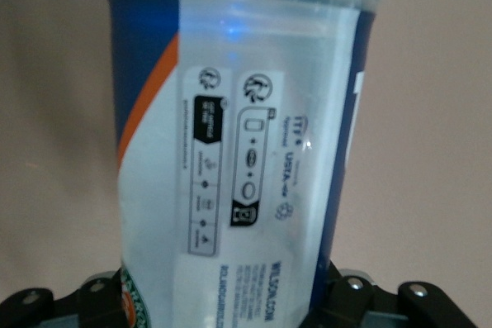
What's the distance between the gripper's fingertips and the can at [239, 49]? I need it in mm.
I'd put it at 121 mm.

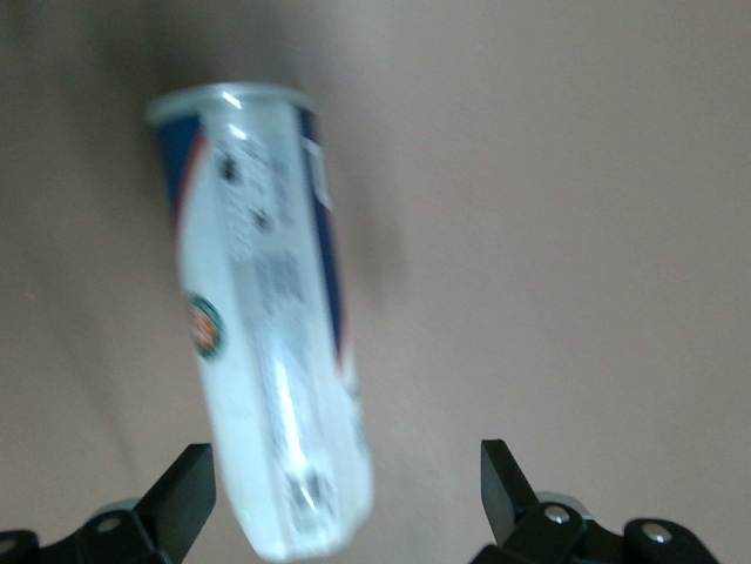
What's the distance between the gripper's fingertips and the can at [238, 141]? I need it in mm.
I'd put it at 121 mm.

